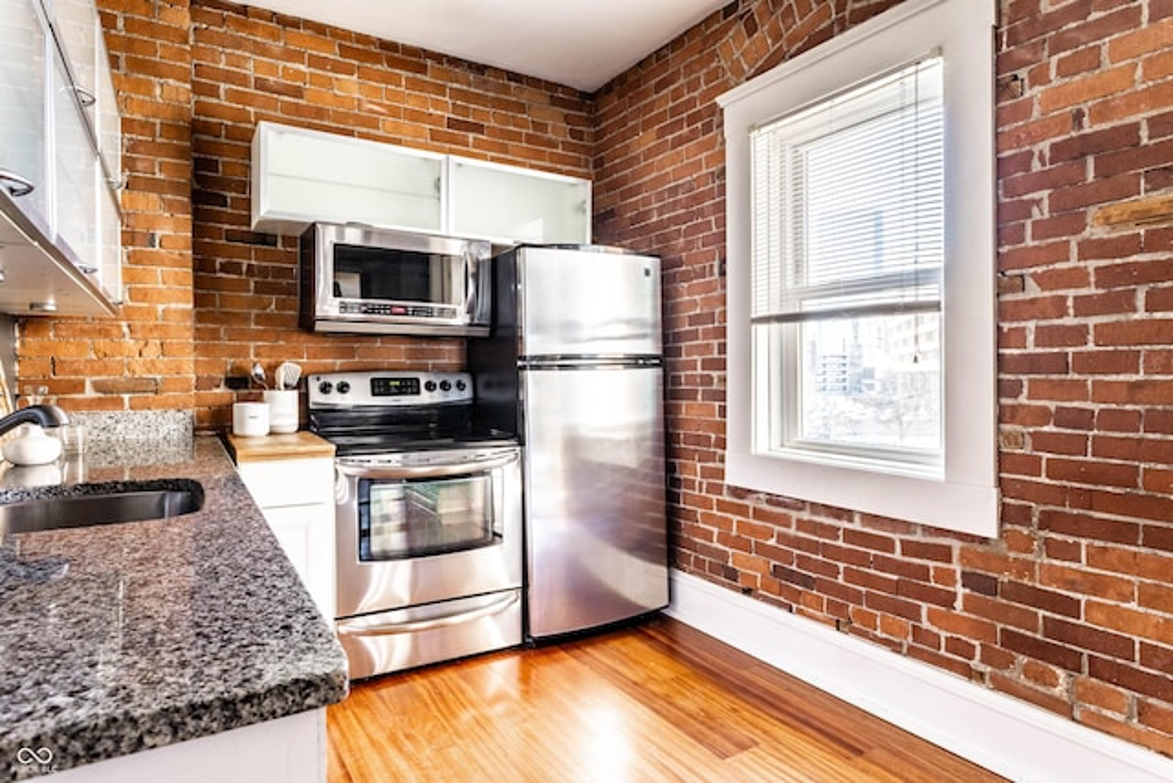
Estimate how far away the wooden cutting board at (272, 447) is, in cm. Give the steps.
Edge pixels: (226, 448), (333, 445)
Actual span ≈ 37.1 cm
Span in pixels = √((333 − 226)² + (448 − 445)²) = 107 px
Focal length ≈ 690 px
Depth = focal length × actual span ÷ span in pixels = 690 × 37.1 ÷ 107 = 239.2 cm
